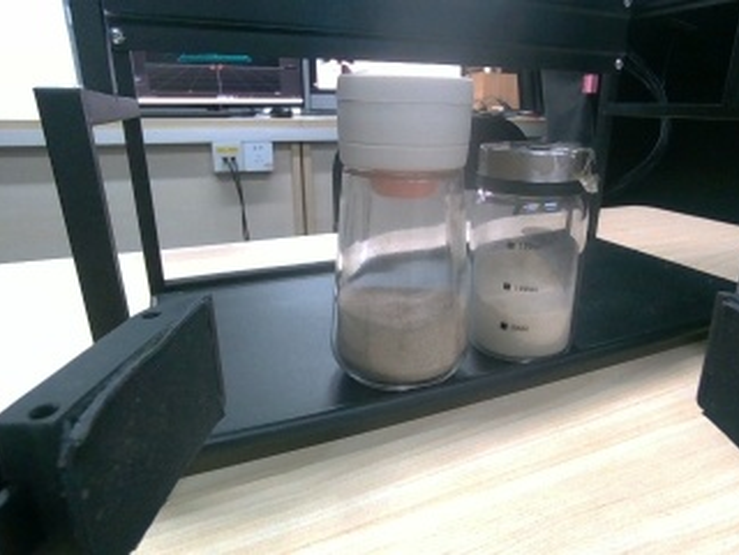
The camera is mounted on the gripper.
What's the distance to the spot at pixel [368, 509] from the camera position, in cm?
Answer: 21 centimeters
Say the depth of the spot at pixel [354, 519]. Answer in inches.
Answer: 8 inches
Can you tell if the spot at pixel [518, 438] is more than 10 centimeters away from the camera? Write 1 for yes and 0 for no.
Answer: 1
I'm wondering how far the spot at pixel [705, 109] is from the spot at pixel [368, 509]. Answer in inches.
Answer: 19 inches
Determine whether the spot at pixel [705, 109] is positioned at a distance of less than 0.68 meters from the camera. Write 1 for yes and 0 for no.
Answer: 1
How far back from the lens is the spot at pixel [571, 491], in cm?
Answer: 22 centimeters
